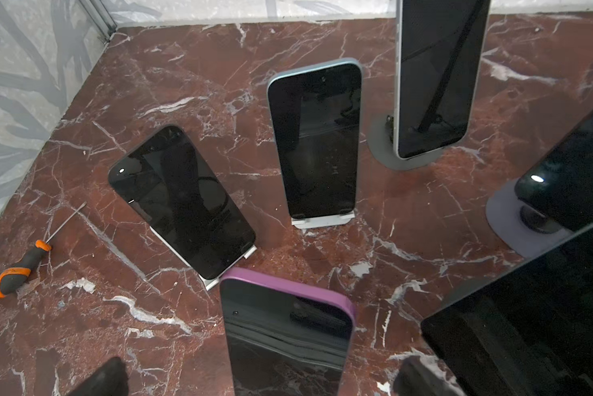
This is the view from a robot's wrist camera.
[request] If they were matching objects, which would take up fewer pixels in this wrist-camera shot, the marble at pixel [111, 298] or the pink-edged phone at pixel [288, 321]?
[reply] the marble
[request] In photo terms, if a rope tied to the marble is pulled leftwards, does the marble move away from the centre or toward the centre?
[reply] away from the centre
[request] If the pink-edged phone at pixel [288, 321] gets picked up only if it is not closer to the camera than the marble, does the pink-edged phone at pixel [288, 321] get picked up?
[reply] no
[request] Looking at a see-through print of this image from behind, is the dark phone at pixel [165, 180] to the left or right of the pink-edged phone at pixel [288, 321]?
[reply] right
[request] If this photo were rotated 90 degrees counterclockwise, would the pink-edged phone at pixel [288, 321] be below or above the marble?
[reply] above
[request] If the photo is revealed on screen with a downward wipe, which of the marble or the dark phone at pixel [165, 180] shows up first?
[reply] the dark phone
